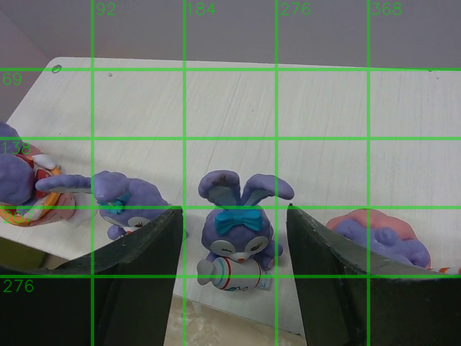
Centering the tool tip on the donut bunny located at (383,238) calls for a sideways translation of 0.07 m right.
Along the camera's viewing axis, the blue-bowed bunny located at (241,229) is 0.13 m out.
